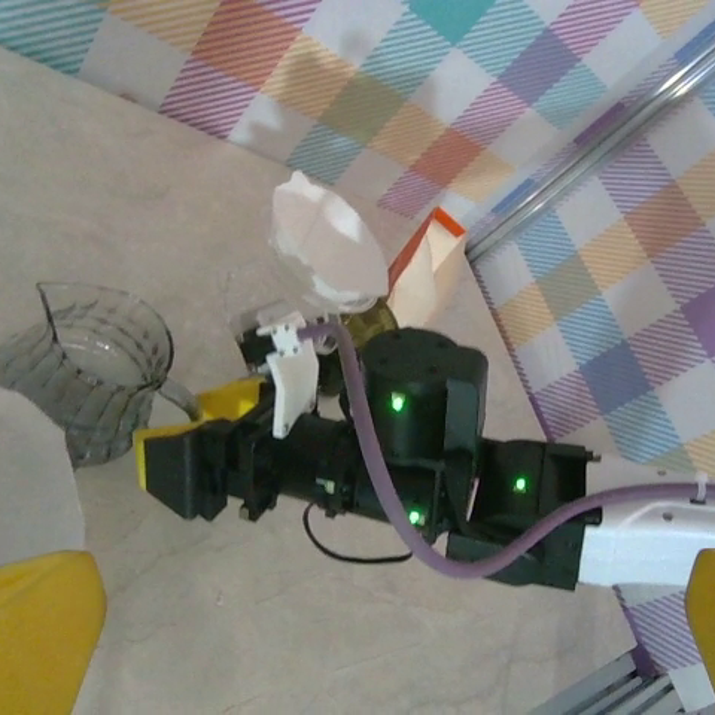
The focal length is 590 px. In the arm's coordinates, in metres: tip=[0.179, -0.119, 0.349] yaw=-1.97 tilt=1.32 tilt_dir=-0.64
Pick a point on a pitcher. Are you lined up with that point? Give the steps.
Pitcher: at (72, 379)
Going straight down, the gripper lands: left of the image
Error right in the image ≈ -0.028 m (as if seen from straight overhead; perspective puts the point's pixel right of the landing spot)
Error up in the image ≈ 0.217 m
Image right, in the arm's axes = (cos(yaw), sin(yaw)) = (cos(-1.97), sin(-1.97)) = (-0.389, -0.921)
Image up, in the arm's axes = (-sin(yaw), cos(yaw)) = (0.921, -0.389)
Move = error right · image right + error up · image up = -0.028 · (-0.389, -0.921) + 0.217 · (0.921, -0.389) = (0.211, -0.059) m
New position = tip + move = (0.179, -0.119) + (0.211, -0.059) = (0.390, -0.178) m
Distance to move = √(0.211² + (-0.059)²) = 0.219 m
Lined up (within 0.02 m)? 0.219 ≥ 0.02, so no
